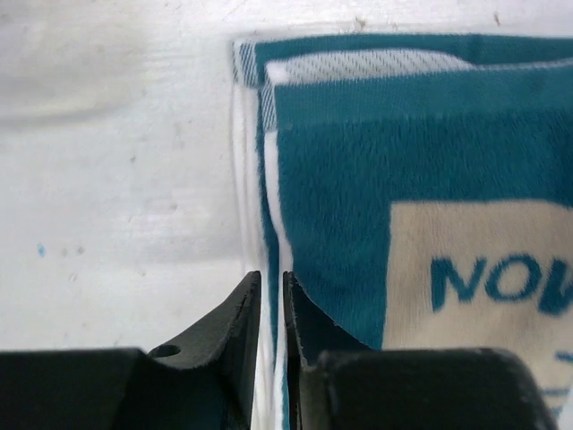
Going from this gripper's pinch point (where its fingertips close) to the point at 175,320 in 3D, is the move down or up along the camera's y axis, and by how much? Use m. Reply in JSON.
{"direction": "down", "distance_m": 0.031}

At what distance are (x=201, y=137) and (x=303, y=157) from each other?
0.156 ft

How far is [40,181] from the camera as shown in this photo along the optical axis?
0.512ft

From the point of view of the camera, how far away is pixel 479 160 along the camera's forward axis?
0.14 metres

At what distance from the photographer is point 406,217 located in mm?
153

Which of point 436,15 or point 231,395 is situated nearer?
point 231,395

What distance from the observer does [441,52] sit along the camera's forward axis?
14.2cm

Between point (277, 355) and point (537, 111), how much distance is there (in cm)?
17.0

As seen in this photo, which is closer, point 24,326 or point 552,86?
point 552,86

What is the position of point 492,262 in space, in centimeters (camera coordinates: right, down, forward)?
(9.3, 2.0, 16.0)

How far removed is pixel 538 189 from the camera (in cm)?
14.8

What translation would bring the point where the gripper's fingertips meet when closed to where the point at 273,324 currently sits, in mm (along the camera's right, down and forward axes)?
(-2, 34, 41)

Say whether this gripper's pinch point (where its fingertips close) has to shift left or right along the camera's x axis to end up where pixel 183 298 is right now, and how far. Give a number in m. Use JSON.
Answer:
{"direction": "left", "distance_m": 0.050}

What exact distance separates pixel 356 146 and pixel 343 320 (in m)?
0.08

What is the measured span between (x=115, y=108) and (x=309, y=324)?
123 mm

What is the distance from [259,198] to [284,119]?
0.142 feet

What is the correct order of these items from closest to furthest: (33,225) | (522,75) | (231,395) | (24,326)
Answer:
(231,395) < (522,75) < (33,225) < (24,326)

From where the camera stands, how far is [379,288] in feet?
0.54

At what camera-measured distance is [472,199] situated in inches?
5.94

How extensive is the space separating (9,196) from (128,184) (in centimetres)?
5.4

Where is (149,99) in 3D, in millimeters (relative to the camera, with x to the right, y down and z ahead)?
(-61, -50, 147)

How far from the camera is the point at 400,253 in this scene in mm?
158

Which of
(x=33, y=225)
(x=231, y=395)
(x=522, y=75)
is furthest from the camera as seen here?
(x=33, y=225)

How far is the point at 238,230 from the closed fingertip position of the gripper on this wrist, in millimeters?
36

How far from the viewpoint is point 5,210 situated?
0.16 meters

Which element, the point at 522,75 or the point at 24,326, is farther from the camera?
the point at 24,326

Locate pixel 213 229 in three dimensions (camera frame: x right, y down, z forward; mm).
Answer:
(-39, 6, 172)
